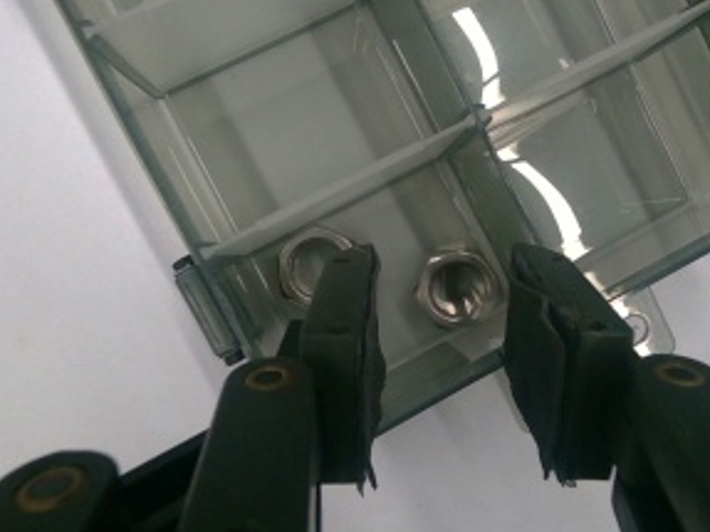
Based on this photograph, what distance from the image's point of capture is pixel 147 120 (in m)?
0.148

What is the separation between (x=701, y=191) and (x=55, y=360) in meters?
0.187

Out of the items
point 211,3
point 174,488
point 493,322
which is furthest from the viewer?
point 493,322

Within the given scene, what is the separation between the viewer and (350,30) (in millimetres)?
147

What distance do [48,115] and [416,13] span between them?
101 mm

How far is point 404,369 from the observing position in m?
0.148

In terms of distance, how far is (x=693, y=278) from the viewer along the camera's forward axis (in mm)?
154

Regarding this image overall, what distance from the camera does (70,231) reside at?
149 millimetres

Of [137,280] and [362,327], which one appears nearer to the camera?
[362,327]

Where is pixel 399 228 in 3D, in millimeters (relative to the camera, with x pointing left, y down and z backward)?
(-13, -10, -150)

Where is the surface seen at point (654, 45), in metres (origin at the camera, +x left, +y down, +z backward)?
(-0.082, -0.060, -0.139)

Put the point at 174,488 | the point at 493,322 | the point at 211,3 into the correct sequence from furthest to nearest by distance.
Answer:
1. the point at 493,322
2. the point at 211,3
3. the point at 174,488

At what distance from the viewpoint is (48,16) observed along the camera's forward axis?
147 mm

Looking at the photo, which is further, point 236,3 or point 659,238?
point 659,238

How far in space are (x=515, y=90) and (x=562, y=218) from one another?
0.040m

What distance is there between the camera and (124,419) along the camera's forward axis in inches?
5.94

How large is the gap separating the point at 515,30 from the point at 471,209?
0.054m

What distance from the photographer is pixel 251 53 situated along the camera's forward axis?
0.146m

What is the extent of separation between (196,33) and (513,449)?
0.137 m

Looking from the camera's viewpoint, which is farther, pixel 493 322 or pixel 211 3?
pixel 493 322

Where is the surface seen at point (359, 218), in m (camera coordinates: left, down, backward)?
(-0.002, -0.013, -0.150)

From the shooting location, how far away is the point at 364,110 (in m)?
0.149
